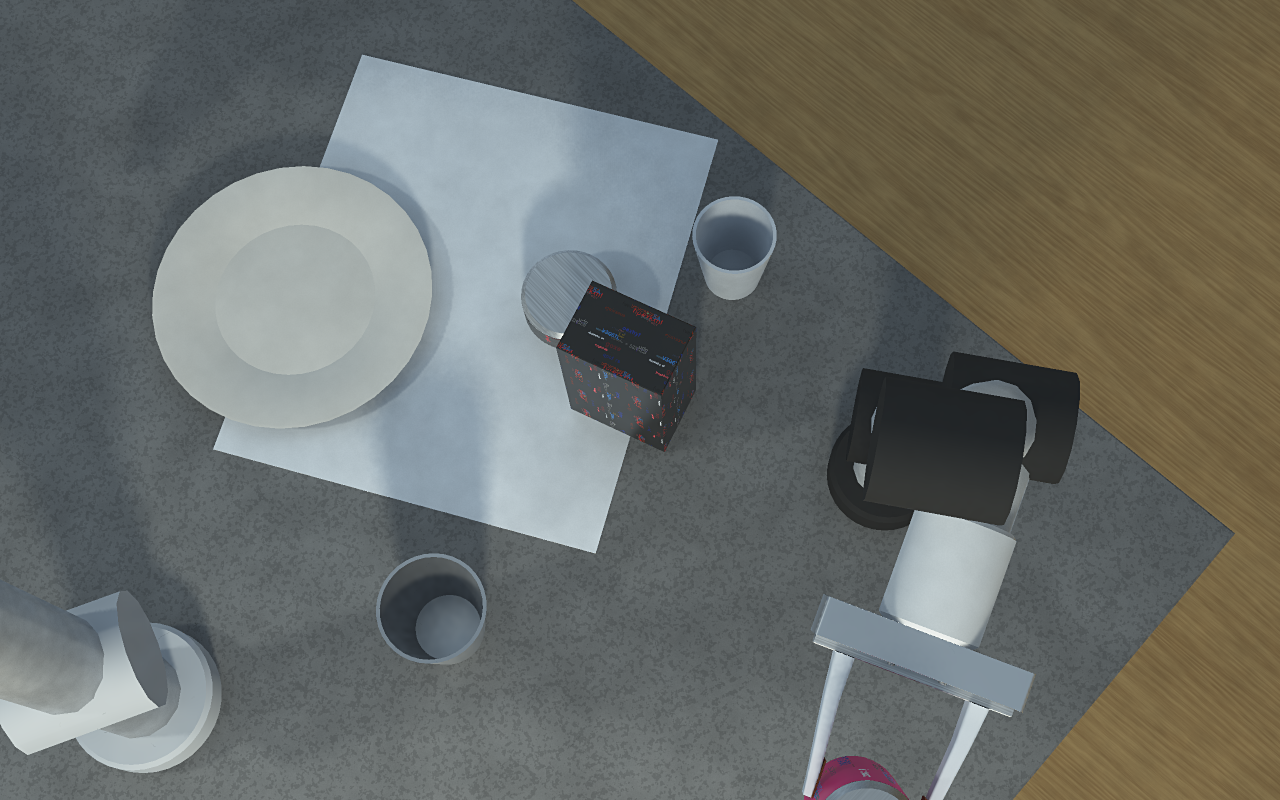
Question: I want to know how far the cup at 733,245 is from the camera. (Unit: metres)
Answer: 1.43 m

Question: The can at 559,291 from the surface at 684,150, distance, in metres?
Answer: 0.19 m

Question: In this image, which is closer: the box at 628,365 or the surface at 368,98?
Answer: The box at 628,365

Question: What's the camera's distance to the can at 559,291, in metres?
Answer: 1.39 m

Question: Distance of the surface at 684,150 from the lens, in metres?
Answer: 1.47 m

